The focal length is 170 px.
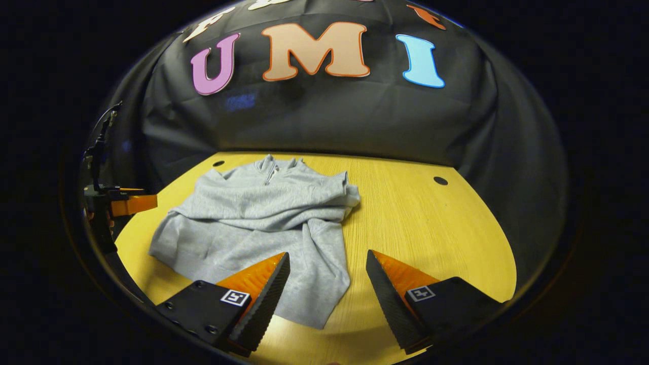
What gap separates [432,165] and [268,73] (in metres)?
0.76

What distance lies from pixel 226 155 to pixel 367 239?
2.361ft

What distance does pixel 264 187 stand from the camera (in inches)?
12.73

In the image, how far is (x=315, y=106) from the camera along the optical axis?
1.681 feet

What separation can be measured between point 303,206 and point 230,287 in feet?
0.70

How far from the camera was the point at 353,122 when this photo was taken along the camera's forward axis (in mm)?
535

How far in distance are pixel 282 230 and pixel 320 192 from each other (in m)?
0.11

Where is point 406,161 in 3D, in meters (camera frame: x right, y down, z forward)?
(0.324, -0.111, 0.585)

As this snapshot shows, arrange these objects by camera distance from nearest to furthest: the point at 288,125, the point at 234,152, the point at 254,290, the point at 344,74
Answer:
1. the point at 254,290
2. the point at 344,74
3. the point at 288,125
4. the point at 234,152

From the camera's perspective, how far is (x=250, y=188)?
0.32m

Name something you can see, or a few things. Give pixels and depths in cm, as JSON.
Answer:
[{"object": "garment", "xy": [253, 223], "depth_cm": 29.1}]

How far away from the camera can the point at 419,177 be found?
479 millimetres

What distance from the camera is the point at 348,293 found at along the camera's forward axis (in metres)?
0.19

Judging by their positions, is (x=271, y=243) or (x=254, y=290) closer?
(x=254, y=290)

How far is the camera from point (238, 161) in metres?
0.60

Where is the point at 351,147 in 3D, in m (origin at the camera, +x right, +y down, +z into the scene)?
(0.100, -0.169, 0.596)

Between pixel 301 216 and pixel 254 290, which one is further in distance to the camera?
pixel 301 216

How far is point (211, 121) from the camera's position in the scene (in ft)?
1.77
